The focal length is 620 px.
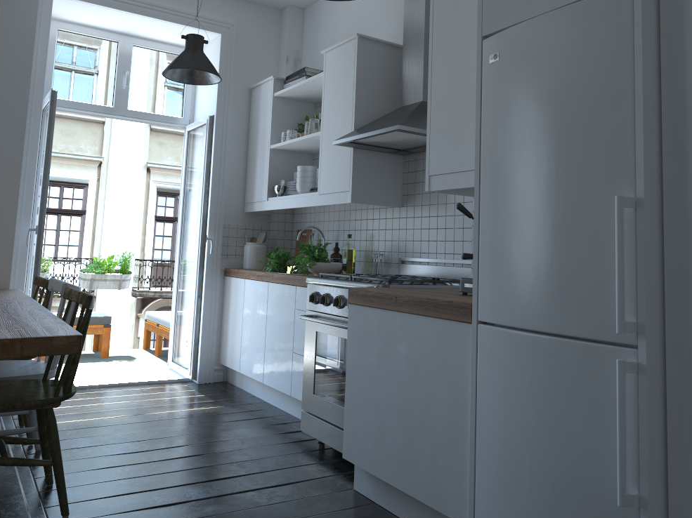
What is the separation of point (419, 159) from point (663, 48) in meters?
2.13

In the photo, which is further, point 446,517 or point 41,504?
point 41,504

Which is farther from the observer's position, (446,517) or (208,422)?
(208,422)

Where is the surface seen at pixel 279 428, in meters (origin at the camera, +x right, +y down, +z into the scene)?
(-0.39, 0.98, 3.75)

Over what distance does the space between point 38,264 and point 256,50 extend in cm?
237

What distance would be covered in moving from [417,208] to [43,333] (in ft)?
7.34

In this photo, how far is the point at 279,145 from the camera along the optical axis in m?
4.50

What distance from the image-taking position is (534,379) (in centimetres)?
190

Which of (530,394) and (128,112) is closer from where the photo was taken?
(530,394)

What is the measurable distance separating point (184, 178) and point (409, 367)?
131 inches

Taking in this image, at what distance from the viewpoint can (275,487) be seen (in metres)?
2.85

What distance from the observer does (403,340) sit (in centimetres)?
248

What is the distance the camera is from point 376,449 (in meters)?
2.61

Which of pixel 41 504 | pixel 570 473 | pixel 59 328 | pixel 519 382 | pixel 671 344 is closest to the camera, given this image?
pixel 671 344

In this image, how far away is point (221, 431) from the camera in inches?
144

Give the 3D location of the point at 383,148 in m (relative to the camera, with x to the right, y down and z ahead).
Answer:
(0.23, -0.68, 3.76)

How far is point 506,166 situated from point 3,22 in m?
3.52

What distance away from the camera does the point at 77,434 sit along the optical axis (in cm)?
345

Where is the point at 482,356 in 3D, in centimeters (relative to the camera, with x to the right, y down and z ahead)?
(45, 32, 210)

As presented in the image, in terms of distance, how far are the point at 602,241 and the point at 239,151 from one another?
12.1 feet

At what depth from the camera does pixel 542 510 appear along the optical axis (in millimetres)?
1878

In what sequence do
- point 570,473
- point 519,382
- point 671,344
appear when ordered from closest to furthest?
1. point 671,344
2. point 570,473
3. point 519,382

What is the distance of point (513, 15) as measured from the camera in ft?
6.58
